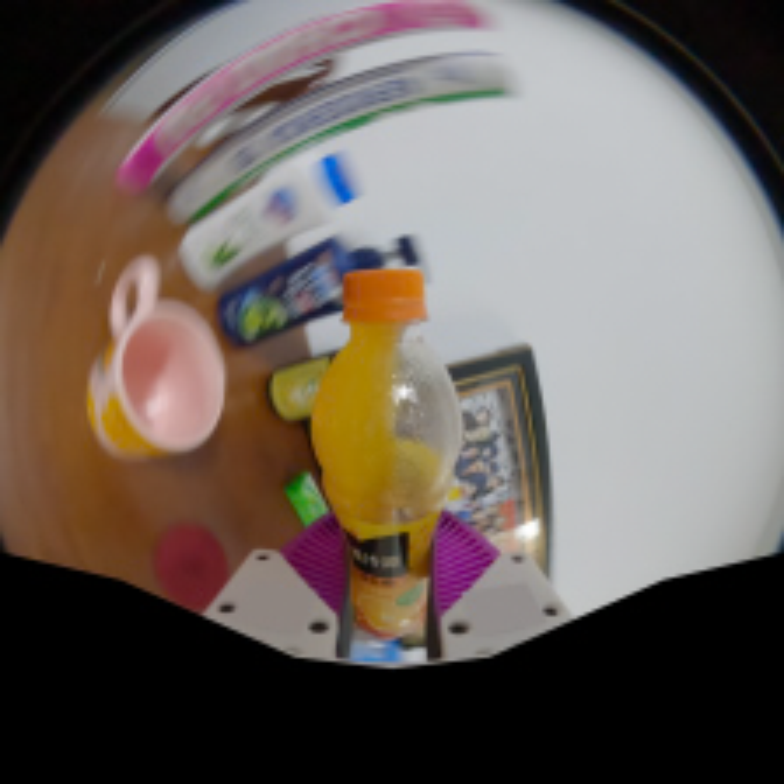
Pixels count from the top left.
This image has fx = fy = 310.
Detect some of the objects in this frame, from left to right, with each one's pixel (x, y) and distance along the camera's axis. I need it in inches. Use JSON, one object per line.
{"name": "red round object", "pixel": [190, 565], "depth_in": 7.7}
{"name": "white bottle with blue cap", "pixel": [302, 197], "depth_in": 9.2}
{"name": "green box", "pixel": [306, 498], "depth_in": 14.9}
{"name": "dark blue pump bottle", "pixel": [309, 285], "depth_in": 11.1}
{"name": "framed picture", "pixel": [502, 488], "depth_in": 18.0}

